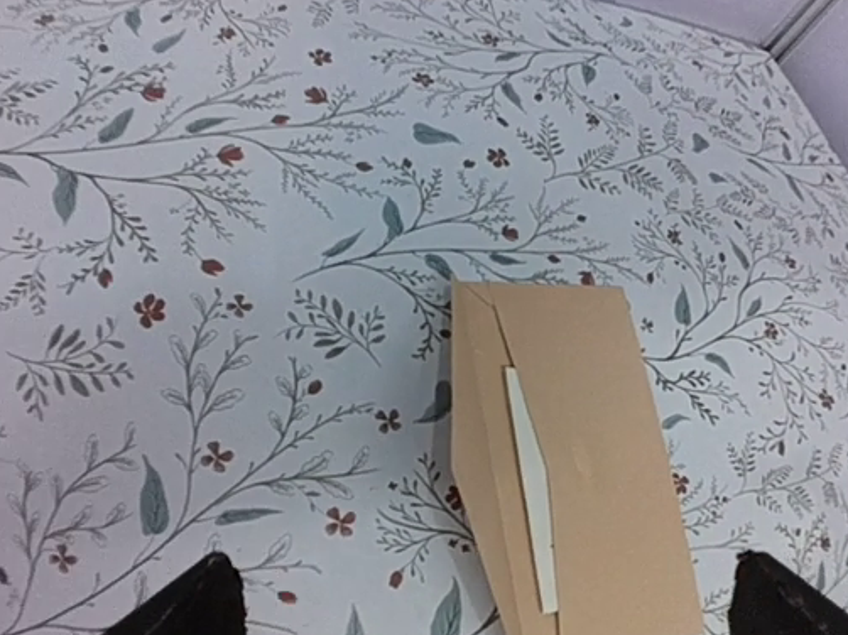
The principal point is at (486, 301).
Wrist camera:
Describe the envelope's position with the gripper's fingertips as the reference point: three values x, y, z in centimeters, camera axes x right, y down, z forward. (4.7, -2.8, 23.5)
